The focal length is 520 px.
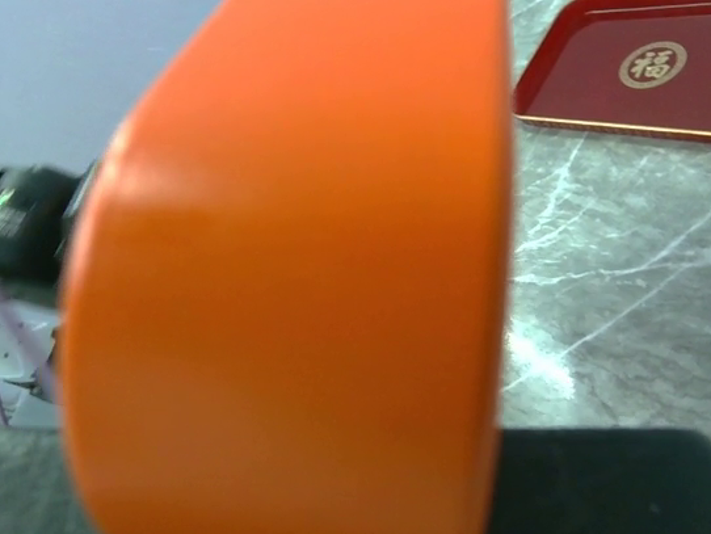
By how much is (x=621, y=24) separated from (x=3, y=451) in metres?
0.61

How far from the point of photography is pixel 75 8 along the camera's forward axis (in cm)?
75.9

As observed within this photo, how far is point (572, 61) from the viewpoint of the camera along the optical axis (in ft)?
1.71

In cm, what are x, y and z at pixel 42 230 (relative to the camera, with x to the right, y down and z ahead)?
(-18.9, -2.2, 32.2)

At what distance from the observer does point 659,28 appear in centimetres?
47.4

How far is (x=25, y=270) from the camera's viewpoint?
1.031 feet

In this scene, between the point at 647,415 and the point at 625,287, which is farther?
the point at 625,287

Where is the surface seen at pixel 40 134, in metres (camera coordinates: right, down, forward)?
(-0.470, -0.198, 0.797)

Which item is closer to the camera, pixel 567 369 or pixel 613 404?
pixel 613 404

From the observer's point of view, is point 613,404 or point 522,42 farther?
point 522,42

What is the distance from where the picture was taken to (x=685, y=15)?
1.518 ft

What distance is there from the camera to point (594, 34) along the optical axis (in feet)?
1.71

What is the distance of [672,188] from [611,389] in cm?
17.1

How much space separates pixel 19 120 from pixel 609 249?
0.81 m

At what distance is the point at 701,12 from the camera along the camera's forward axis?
453 mm

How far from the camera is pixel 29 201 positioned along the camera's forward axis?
0.32 meters

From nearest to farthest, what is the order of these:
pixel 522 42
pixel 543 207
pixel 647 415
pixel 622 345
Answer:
pixel 647 415
pixel 622 345
pixel 543 207
pixel 522 42

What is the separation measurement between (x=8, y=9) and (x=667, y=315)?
87.0 centimetres

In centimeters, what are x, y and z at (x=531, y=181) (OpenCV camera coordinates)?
(16.8, -8.1, 48.3)

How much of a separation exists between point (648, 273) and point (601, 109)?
0.587ft

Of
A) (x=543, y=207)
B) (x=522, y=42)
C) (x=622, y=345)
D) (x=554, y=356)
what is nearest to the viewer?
(x=622, y=345)

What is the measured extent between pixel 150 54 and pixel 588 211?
2.342ft

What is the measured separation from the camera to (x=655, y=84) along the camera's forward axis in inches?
17.62
